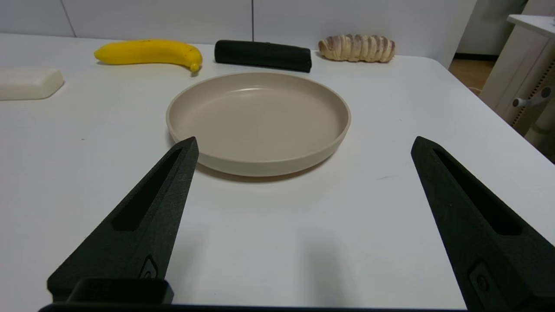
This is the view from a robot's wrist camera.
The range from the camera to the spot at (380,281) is 201 mm.
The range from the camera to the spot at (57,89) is 419 mm.
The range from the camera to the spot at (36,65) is 493 mm.
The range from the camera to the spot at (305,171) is 296 mm.
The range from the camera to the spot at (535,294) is 64 mm.
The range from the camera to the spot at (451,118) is 406 mm.
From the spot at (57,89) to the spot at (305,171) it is 399 mm.
